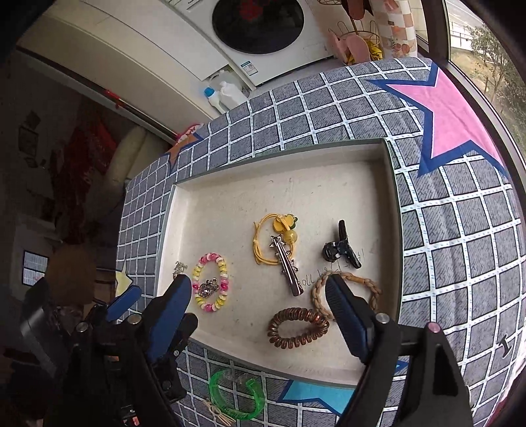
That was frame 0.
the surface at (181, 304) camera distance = 9.6 centimetres
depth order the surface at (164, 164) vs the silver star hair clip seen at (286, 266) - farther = The surface at (164, 164)
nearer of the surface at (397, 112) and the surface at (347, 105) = The surface at (397, 112)
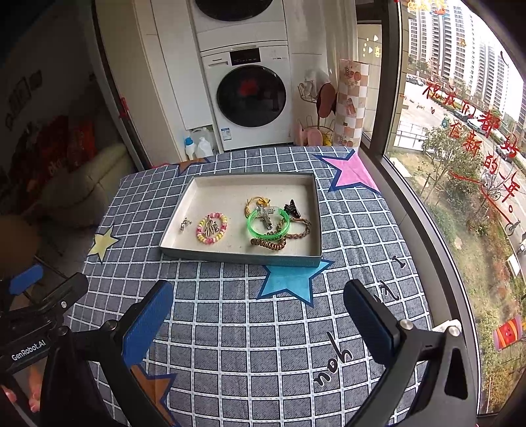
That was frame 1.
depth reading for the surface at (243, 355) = 24.7 centimetres
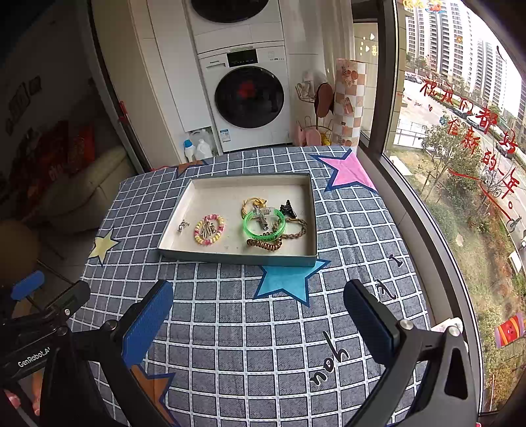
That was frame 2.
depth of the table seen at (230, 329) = 27.9 centimetres
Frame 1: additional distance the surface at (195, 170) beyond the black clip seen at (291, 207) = 16.2 centimetres
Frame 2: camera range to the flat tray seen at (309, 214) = 39.6 centimetres
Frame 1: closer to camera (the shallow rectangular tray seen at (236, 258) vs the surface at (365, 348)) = The surface at (365, 348)
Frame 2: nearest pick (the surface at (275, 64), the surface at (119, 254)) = The surface at (119, 254)
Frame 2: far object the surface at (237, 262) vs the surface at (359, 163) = The surface at (359, 163)
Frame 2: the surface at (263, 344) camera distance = 25.8 centimetres
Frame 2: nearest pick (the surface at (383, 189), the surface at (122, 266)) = The surface at (122, 266)
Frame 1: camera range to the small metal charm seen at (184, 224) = 41.1 centimetres
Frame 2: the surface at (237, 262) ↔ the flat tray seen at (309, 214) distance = 17.1 centimetres
